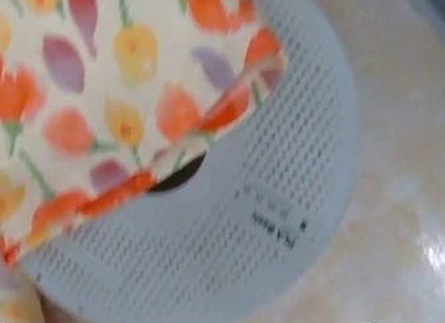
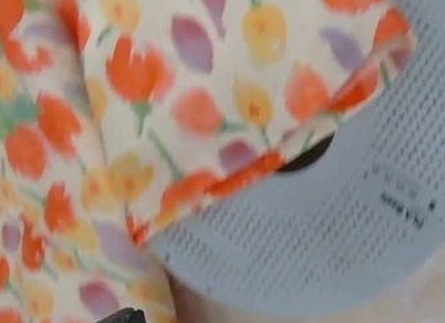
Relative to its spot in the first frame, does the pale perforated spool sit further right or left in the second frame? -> Right.
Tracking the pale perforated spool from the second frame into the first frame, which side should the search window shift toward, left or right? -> Left.
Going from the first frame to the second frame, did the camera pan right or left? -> Left.
